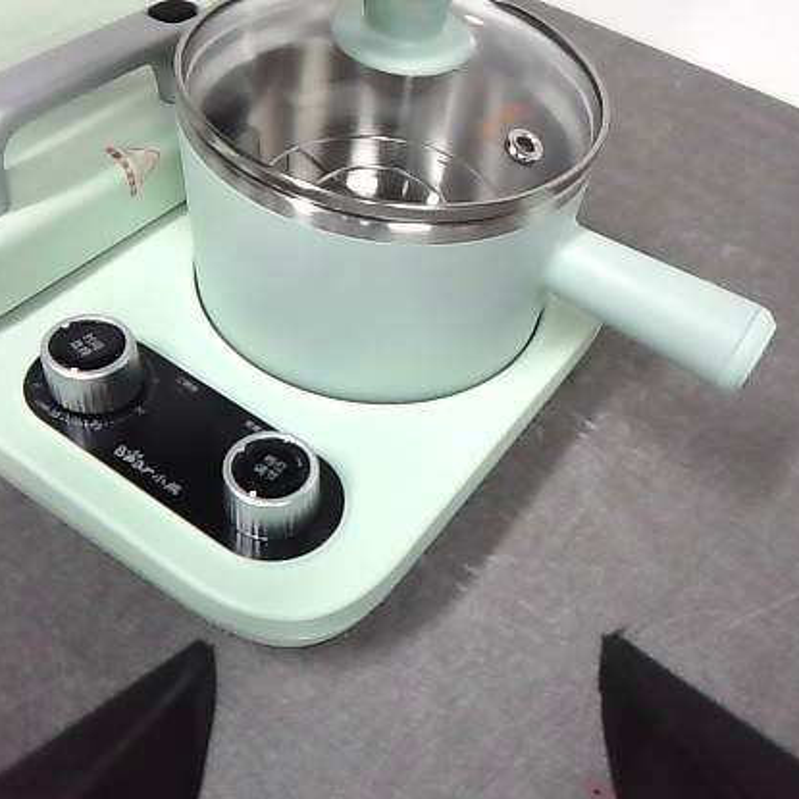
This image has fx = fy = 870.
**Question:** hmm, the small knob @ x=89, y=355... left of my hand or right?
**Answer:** Left.

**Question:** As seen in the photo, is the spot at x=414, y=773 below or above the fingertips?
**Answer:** Below.

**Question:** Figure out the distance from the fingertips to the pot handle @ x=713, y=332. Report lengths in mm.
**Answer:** 217 millimetres.

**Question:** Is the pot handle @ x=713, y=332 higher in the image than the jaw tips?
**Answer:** Yes.

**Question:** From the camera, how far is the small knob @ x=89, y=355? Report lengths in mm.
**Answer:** 312 millimetres.

